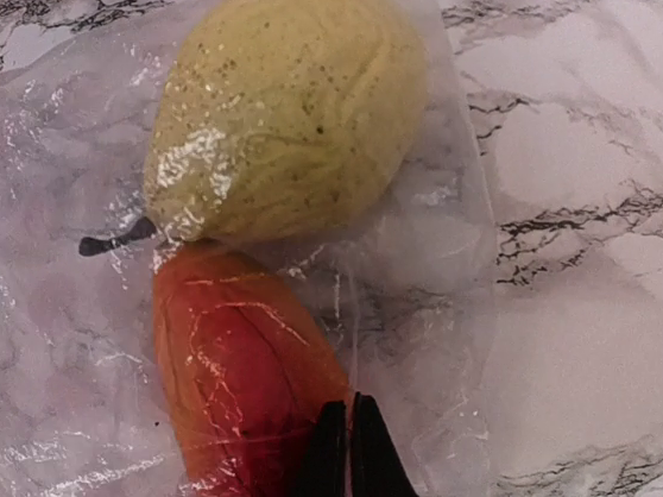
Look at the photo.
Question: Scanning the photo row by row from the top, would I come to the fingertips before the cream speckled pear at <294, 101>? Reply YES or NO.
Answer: NO

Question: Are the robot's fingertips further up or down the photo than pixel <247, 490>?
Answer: up

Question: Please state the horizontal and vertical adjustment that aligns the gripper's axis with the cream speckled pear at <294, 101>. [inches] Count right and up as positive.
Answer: (-0.5, 2.7)

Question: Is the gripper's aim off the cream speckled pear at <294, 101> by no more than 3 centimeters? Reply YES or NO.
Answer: NO

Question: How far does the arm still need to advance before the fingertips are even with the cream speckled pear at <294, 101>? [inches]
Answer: 1.4

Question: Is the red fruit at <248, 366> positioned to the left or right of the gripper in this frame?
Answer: left

